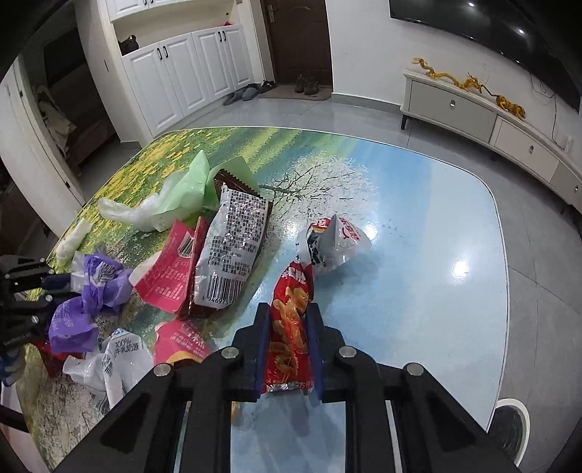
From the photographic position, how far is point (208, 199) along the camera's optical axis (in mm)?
166

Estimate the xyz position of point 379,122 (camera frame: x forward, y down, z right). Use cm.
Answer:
(122.5, -88.2, 62.1)

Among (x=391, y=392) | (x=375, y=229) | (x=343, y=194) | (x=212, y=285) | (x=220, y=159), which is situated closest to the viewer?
(x=391, y=392)

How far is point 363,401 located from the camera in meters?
0.05

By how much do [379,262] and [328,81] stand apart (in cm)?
245.8

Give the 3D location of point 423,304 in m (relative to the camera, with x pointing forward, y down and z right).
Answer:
(0.118, 0.031, 0.085)

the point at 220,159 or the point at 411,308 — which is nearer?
the point at 411,308

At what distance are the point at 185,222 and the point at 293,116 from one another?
1558mm

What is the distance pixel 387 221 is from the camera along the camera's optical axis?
0.16 metres

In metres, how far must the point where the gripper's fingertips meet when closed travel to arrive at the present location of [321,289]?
0.03

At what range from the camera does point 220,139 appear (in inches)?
11.11

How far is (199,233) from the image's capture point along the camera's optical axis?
0.449 feet

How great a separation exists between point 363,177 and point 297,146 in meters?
0.09

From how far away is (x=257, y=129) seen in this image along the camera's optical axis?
280 mm

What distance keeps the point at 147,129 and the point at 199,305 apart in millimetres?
1901

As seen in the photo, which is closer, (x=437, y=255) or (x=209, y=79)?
(x=437, y=255)

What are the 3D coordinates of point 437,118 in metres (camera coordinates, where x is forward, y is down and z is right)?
(0.945, -0.823, 0.915)

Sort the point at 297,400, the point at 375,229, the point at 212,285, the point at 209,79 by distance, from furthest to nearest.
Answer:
the point at 209,79 > the point at 375,229 > the point at 212,285 > the point at 297,400

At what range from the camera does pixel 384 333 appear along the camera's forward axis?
113 millimetres

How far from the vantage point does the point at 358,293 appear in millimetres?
130

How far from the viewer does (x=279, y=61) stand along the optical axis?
181.3 centimetres

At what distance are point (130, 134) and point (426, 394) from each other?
91.71 inches

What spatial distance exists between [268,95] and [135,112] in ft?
4.25

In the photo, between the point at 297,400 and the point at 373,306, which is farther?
the point at 373,306

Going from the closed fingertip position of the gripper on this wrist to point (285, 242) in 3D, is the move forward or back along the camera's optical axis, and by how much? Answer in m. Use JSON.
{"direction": "forward", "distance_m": 0.030}

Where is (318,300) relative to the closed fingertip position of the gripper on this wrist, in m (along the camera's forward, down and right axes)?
(0.003, -0.009, 0.017)

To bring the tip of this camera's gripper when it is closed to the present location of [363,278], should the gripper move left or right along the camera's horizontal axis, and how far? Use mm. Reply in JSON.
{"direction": "right", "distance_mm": 47}
